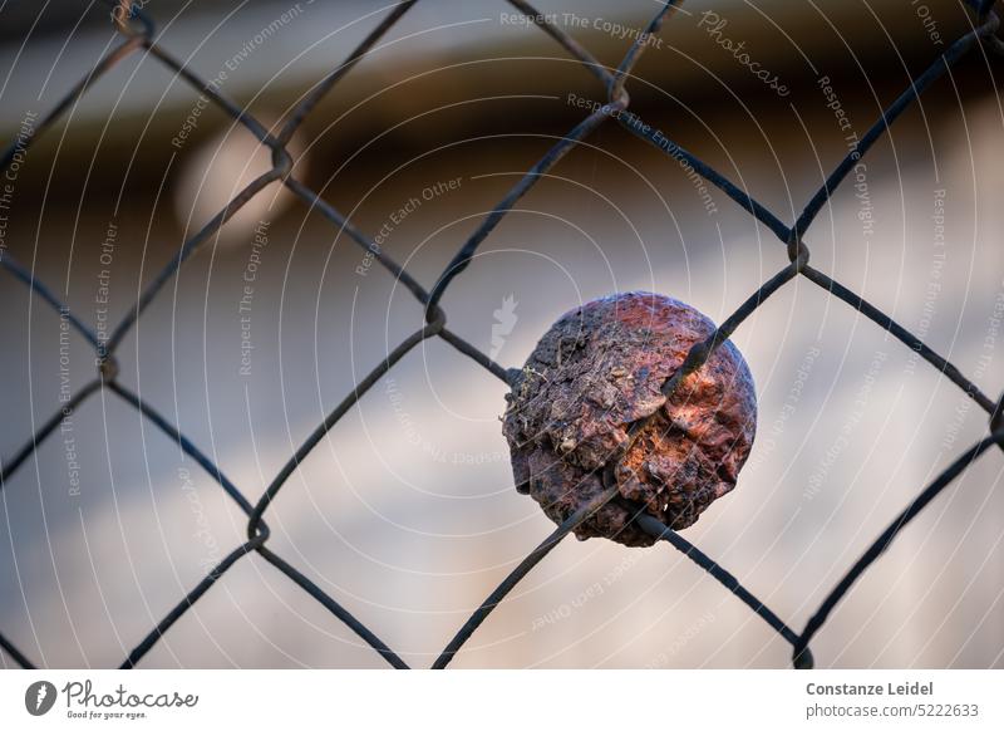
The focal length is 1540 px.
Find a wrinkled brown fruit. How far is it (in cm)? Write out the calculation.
Position in the image: (616, 396)
Endpoints: (508, 438), (752, 391)
Size in the image = √((752 - 508)² + (438 - 391)²) = 248 px
Physical size ≈ 4.9 cm
Depth = focal length × physical size / size in the image = 1540 × 4.9 / 248 = 30.4 cm
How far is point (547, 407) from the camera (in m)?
0.305
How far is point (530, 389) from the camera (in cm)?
30.8
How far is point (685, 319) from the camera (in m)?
0.306
